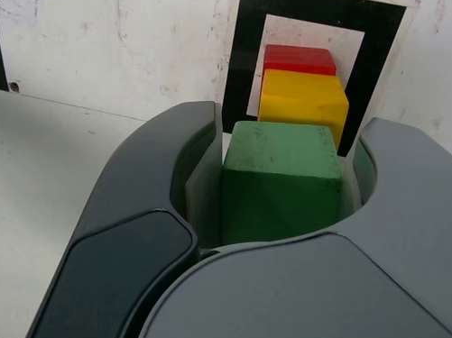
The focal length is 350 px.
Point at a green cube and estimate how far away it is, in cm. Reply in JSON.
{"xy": [281, 177], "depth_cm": 11.0}
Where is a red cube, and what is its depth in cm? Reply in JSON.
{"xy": [298, 58], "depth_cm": 19.8}
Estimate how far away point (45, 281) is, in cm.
40.0
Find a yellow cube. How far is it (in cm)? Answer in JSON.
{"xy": [303, 100], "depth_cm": 15.4}
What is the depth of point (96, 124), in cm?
28.2
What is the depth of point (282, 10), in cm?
21.4
